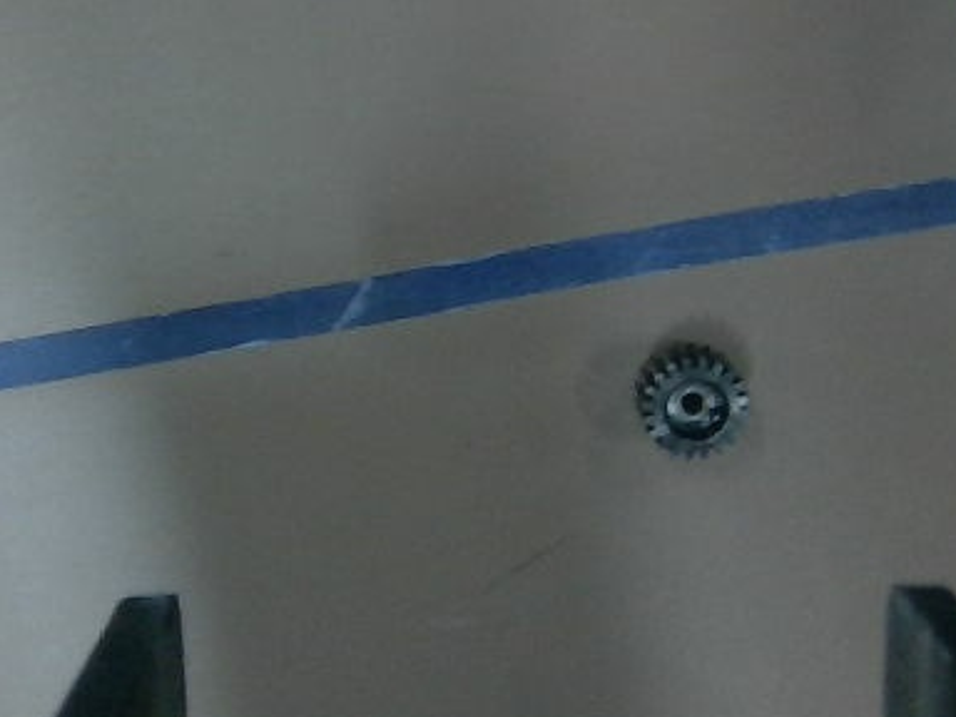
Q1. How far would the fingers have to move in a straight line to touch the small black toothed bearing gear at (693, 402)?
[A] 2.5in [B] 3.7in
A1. [B] 3.7in

